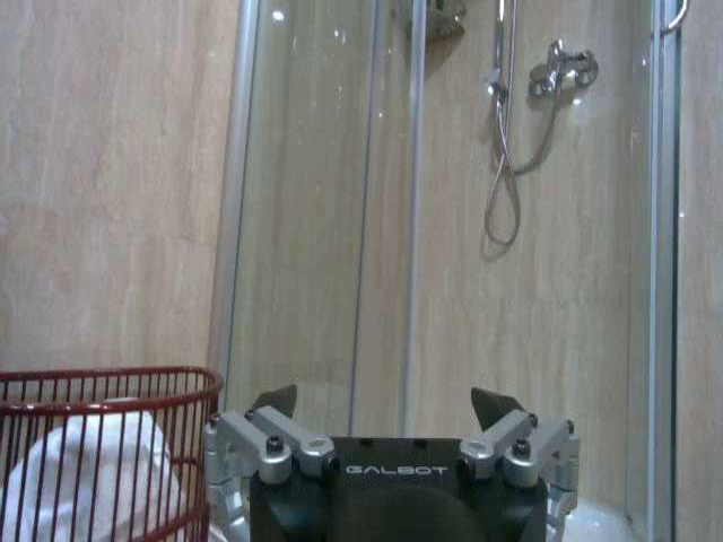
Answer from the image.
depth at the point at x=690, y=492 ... 101.3 cm.
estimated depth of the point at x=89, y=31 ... 65.5 cm.
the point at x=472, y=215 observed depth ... 144.2 cm.
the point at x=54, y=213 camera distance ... 61.3 cm.
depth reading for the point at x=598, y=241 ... 120.9 cm.
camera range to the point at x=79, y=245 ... 64.1 cm.
